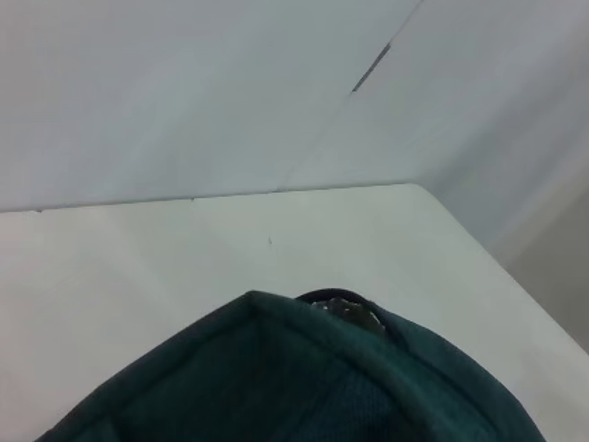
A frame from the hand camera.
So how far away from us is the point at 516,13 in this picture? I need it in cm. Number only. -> 68.3
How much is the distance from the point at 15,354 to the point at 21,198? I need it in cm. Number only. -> 10.3
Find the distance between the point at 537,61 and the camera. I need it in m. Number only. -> 0.809
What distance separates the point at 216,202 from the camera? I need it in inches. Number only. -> 24.2
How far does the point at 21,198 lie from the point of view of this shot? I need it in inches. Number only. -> 18.3
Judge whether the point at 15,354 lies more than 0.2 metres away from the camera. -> Yes.
